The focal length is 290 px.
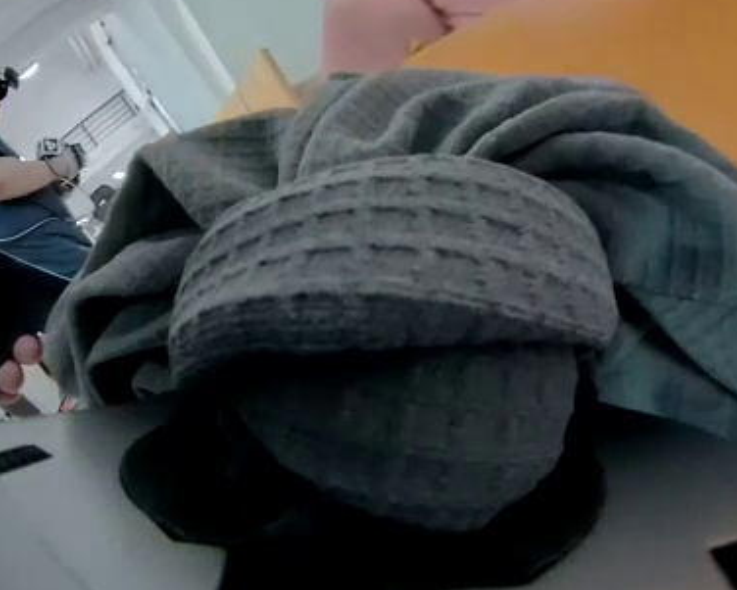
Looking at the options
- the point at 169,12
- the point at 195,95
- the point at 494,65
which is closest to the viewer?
the point at 494,65

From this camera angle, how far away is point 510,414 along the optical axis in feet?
0.248

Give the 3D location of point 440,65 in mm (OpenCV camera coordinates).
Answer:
(57, -172, 177)

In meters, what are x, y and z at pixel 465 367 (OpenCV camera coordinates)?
(0.025, 0.019, 0.076)

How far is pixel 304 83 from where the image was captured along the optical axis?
1.056m

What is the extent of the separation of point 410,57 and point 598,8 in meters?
0.159

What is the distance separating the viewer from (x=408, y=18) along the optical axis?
223mm

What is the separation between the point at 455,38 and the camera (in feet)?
0.556

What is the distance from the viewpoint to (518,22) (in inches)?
5.18

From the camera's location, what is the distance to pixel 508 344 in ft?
0.249

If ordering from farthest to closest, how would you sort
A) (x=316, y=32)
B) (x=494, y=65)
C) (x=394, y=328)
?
(x=316, y=32)
(x=494, y=65)
(x=394, y=328)

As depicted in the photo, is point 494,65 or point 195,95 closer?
point 494,65

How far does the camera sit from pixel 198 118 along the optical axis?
75.30 inches

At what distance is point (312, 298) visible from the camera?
0.069m

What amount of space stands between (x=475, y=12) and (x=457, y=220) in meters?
0.305

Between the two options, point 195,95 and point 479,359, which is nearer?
point 479,359

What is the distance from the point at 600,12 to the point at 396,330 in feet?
0.689

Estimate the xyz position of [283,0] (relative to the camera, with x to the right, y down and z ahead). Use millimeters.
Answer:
(-323, -1053, 714)

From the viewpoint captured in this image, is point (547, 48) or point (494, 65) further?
point (494, 65)

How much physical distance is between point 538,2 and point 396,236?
0.219 metres

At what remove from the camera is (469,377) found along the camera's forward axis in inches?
3.00

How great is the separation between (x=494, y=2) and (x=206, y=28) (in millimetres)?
1856
